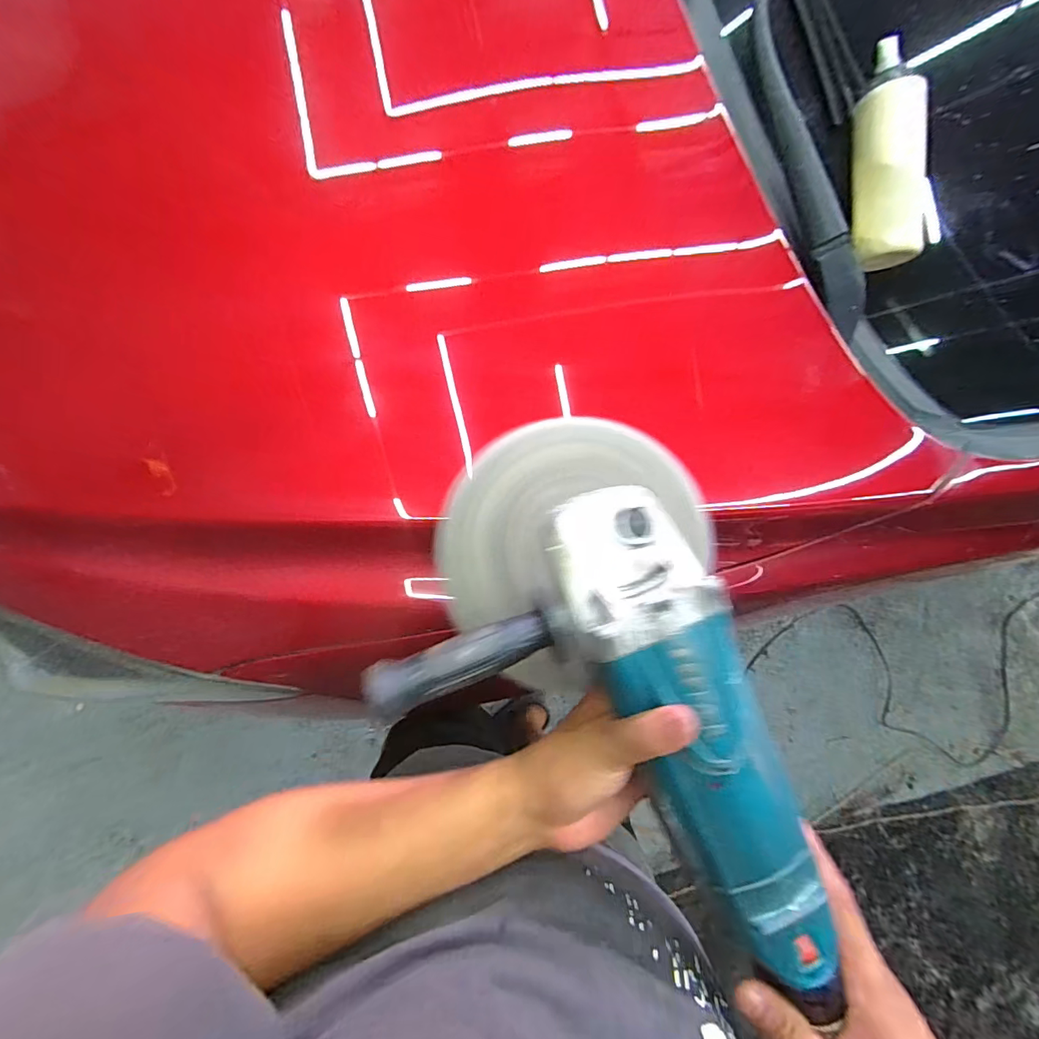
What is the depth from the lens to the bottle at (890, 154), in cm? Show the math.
Edge pixels: (896, 35), (894, 267)
Actual size parallel to the image plane ≈ 22.7 cm
Apparent size = sqrt((896 - 894)^2 + (267 - 35)^2) = 232 px
Focal length ≈ 460 px
Depth = focal length * actual size / apparent size = 460 * 22.7 / 232 = 45.0 cm
